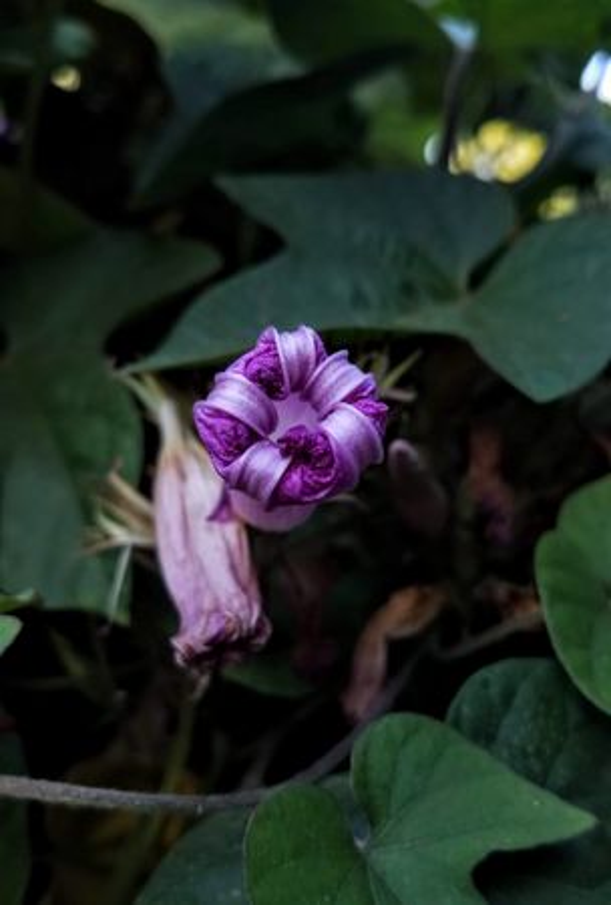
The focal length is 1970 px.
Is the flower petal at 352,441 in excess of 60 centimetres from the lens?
no
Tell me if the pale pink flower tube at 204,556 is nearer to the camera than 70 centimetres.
yes
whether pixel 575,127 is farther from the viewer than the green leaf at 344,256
yes
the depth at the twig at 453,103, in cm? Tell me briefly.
Close to 44.5 centimetres.
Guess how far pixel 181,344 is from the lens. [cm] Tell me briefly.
Estimated at 36.0 centimetres.
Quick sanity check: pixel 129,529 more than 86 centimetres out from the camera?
no
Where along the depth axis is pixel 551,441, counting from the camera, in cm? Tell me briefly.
38.9 centimetres.
